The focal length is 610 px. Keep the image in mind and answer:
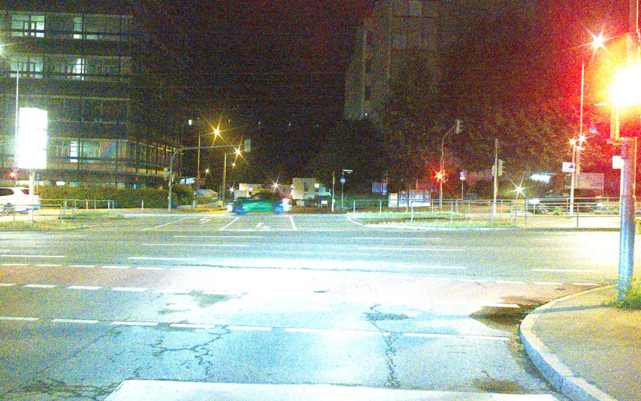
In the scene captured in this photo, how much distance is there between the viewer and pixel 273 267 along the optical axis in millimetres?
12711

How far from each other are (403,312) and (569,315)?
2160 millimetres

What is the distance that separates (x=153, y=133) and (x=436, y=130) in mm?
33268

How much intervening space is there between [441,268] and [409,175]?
38642mm

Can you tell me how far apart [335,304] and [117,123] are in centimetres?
5457

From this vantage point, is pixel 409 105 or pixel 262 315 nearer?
pixel 262 315

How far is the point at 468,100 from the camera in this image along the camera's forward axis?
5570 centimetres

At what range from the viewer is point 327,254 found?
1541cm

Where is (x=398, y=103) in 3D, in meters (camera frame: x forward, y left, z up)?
(54.35, -7.05, 8.29)

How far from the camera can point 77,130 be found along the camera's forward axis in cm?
5829

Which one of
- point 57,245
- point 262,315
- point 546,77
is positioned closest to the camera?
point 262,315

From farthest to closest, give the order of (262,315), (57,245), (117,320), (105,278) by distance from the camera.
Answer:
(57,245)
(105,278)
(262,315)
(117,320)

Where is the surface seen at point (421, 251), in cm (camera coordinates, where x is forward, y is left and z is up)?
(1606, -267, -130)

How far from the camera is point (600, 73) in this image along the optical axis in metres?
49.2

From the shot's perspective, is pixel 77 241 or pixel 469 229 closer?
pixel 77 241

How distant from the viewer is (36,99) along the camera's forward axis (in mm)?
58960

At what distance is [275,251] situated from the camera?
15735mm

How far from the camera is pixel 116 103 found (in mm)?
58989

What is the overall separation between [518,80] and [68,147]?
139 feet

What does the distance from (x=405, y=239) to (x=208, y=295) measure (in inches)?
444

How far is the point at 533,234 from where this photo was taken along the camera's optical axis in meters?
21.1

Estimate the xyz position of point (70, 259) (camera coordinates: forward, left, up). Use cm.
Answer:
(1350, 551, -124)
